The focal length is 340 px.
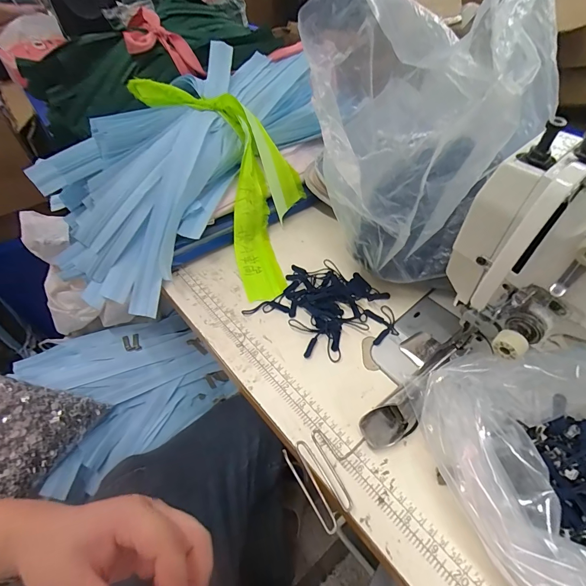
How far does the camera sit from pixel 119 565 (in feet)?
0.879

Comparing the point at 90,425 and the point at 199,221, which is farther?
the point at 90,425

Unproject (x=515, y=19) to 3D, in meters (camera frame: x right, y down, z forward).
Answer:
(0.139, -0.170, 0.213)

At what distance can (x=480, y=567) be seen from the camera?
263 millimetres

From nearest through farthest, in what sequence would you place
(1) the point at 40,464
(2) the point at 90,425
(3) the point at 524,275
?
(3) the point at 524,275 → (1) the point at 40,464 → (2) the point at 90,425

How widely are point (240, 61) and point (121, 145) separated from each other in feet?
0.850

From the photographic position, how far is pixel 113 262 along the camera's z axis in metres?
0.406

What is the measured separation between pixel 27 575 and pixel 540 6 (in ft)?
1.724

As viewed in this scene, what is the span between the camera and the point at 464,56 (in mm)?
241

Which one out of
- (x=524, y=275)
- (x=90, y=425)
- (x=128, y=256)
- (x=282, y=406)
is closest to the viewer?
(x=524, y=275)

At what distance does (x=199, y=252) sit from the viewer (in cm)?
46.3

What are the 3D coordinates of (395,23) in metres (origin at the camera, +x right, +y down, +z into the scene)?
(0.075, -0.197, 0.249)

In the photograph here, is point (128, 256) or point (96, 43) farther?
point (96, 43)

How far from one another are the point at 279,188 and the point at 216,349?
251 millimetres

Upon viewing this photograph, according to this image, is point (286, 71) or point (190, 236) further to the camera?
point (286, 71)

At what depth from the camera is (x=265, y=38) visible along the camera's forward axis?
1.719 feet

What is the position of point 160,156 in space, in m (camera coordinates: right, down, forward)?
(-0.164, -0.168, 0.421)

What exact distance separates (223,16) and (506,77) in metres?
0.519

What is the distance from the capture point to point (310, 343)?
38.6cm

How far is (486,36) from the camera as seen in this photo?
23.3cm

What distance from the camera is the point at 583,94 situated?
37.28 inches

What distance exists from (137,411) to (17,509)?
0.309 meters

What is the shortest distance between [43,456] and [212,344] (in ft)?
0.988
